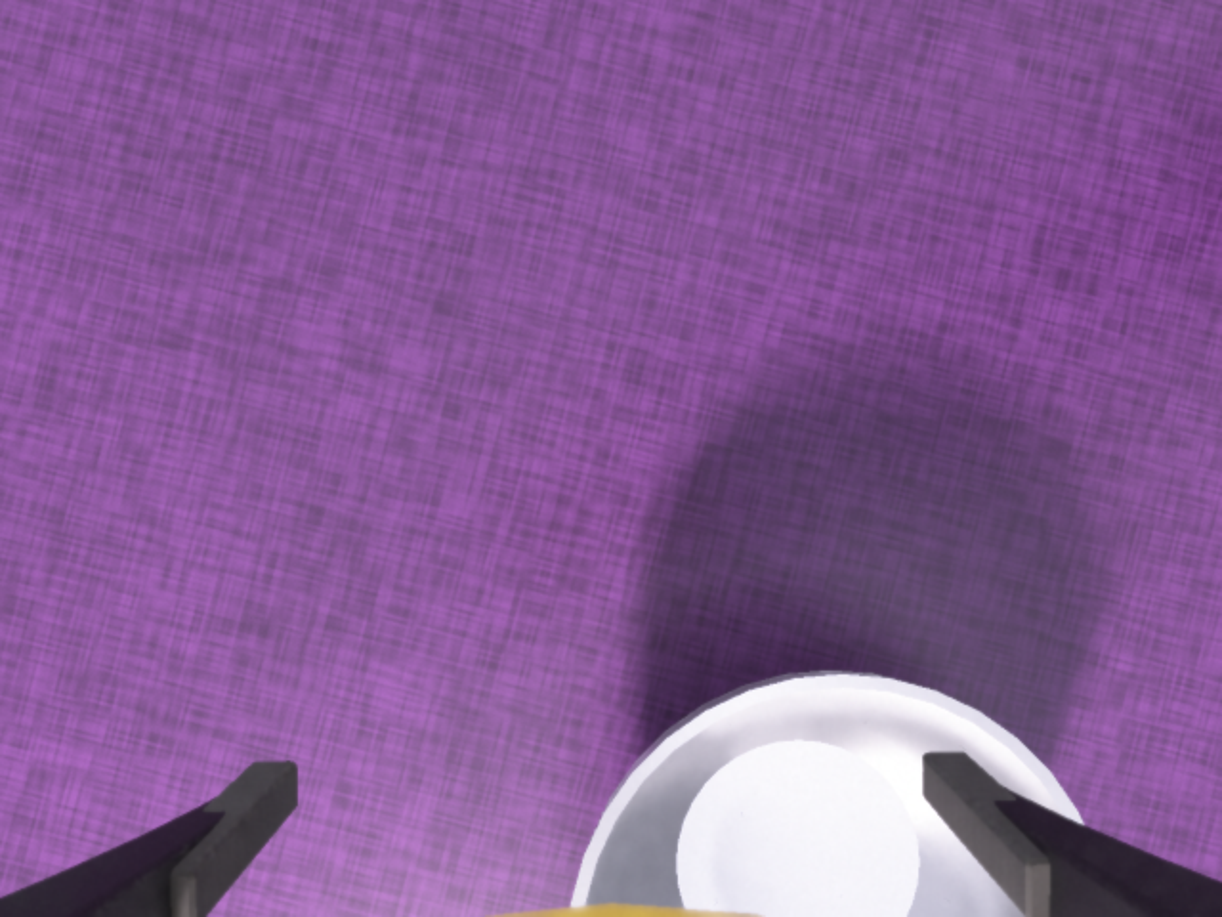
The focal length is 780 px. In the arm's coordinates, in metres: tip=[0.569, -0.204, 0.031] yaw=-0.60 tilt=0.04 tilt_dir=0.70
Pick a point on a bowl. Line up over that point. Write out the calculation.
Bowl: at (806, 805)
Going straight down, the gripper lands at: (605, 638)
Gap right in the picture ≈ 0.054 m
Gap up in the picture ≈ -0.045 m
Picture right, in the arm's axes = (cos(yaw), sin(yaw)) = (cos(-0.60), sin(-0.60)) = (0.825, -0.565)
Picture up, in the arm's axes = (-sin(yaw), cos(yaw)) = (0.565, 0.825)
Move = gap right × picture right + gap up × picture up = 0.054 × (0.825, -0.565) + (-0.045) × (0.565, 0.825) = (0.019, -0.068) m
New position = tip + move = (0.569, -0.204) + (0.019, -0.068) = (0.588, -0.272) m
Distance to move = √(0.019² + (-0.068)²) = 0.071 m
Lined up already (within 0.02 m)? 0.071 ≥ 0.02, so no
